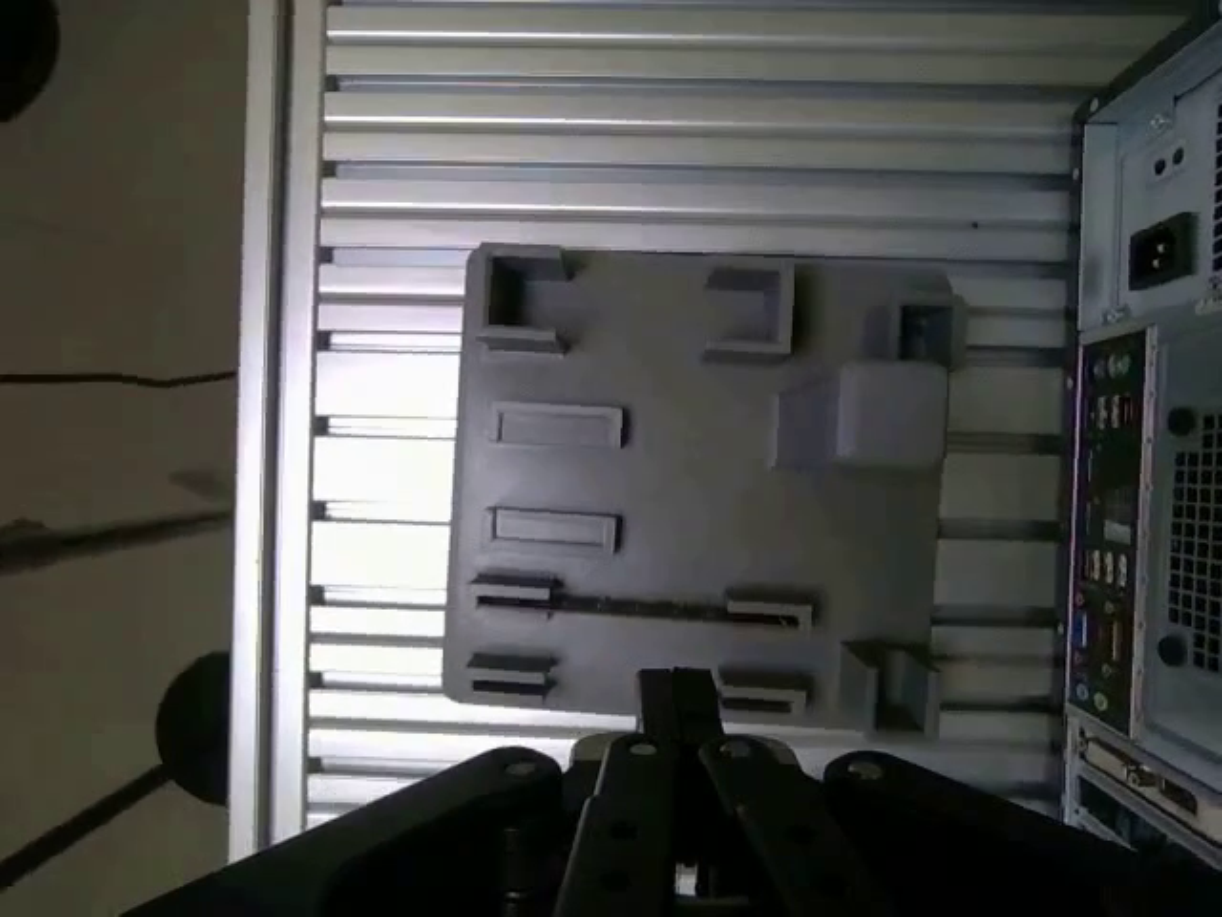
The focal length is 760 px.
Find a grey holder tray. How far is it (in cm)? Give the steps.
Location: (701, 440)
Edge pixels: (457, 469), (937, 503)
Apparent size = √((937 − 457)² + (503 − 469)²) = 481 px
True size ≈ 21.4 cm
Distance from the camera = focal length × true size ÷ apparent size = 760 × 21.4 ÷ 481 = 33.8 cm
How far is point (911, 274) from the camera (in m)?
0.33
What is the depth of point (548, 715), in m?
0.34
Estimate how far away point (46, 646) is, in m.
1.15
